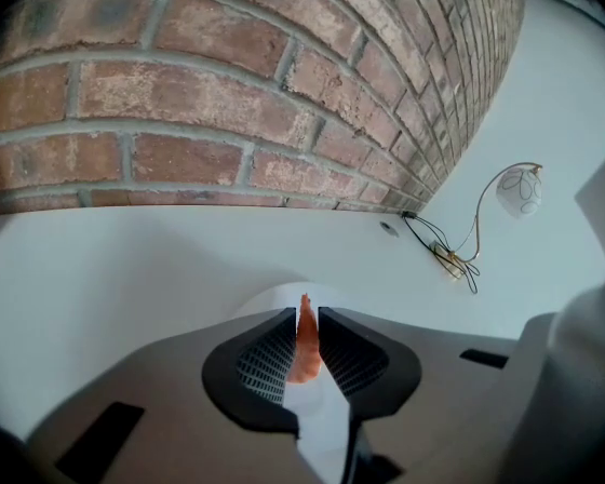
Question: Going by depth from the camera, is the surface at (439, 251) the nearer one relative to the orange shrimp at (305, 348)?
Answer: nope

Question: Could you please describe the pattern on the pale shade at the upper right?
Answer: It has dark, looping curved lines on a pale background.

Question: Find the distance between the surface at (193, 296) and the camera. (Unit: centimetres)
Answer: around 10.9 cm

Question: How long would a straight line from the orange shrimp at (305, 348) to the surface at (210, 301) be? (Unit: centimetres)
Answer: around 7.8 cm

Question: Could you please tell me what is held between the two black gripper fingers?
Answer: A small orange object

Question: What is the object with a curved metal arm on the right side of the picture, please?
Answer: A lamp

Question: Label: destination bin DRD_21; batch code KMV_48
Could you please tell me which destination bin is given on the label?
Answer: The destination bin is DRD_21.

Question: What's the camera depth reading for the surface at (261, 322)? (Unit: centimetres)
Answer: around 8.5 cm

